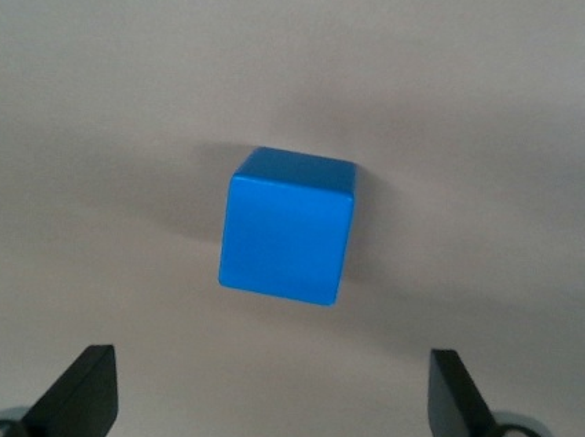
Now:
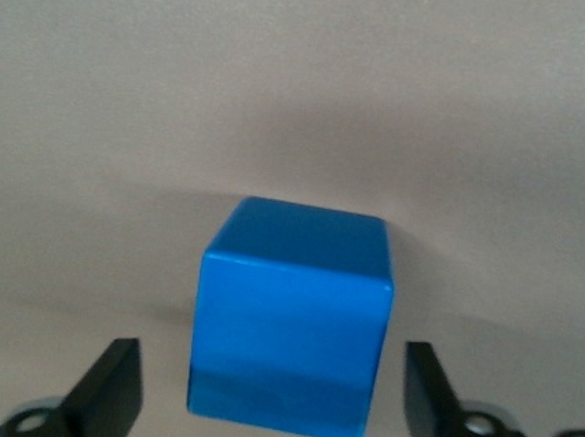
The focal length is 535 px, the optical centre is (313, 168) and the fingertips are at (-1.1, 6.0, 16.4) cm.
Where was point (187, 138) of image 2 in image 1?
[216, 105]
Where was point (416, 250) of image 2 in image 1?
[380, 186]
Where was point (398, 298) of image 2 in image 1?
[360, 212]
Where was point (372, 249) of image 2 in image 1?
[344, 179]
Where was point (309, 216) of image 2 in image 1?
[302, 159]
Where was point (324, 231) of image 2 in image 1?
[312, 168]
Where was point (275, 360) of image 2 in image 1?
[277, 248]
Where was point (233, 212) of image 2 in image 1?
[249, 155]
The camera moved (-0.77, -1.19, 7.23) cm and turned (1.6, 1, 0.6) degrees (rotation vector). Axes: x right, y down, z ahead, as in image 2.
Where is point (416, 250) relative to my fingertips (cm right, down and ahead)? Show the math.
Match in image 1: (380, 186)
Lens distortion: small
Corrected for the turn = (380, 186) rotated by (-1.6, -1, -0.6) degrees = (371, 200)
Parallax in y = 200 - 250 = -50 px
Pixels from centre = 200 - 168 = 32 px
Depth = (focal length * move down - pixels from centre * move ahead) / parallax = (535 * (-1.19) - 32 * 7.23) / (-50) = (-636.65 - 231.36) / (-50) = -868.01 / (-50) = 17.4 cm
Right of the camera = (x - centre x) * depth / focal length = (416 - 313) * 17.4 / 535 = 3.3 cm
Down from the camera = (y - centre y) * depth / focal length = (250 - 168) * 17.4 / 535 = 2.7 cm
From the fingertips = (right, down, depth) - fingertips = (3.3, 2.7, 17.4) - (-1.1, 6.0, 16.4) = (4.4, -3.3, 1.0) cm
Between the fingers? no
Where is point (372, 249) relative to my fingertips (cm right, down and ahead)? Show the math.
Match in image 1: (344, 179)
Lens distortion: small
Corrected for the turn = (344, 179) rotated by (-1.6, -1, -0.6) degrees = (335, 194)
Parallax in y = 194 - 249 = -55 px
Pixels from centre = 194 - 168 = 26 px
Depth = (focal length * move down - pixels from centre * move ahead) / parallax = (535 * (-1.19) - 26 * 7.23) / (-55) = (-636.65 - 187.98) / (-55) = -824.63 / (-55) = 15.0 cm
Right of the camera = (x - centre x) * depth / focal length = (372 - 313) * 15.0 / 535 = 1.7 cm
Down from the camera = (y - centre y) * depth / focal length = (249 - 168) * 15.0 / 535 = 2.3 cm
From the fingertips = (right, down, depth) - fingertips = (1.7, 2.3, 15.0) - (-1.1, 6.0, 16.4) = (2.8, -3.7, -1.4) cm
Between the fingers? no
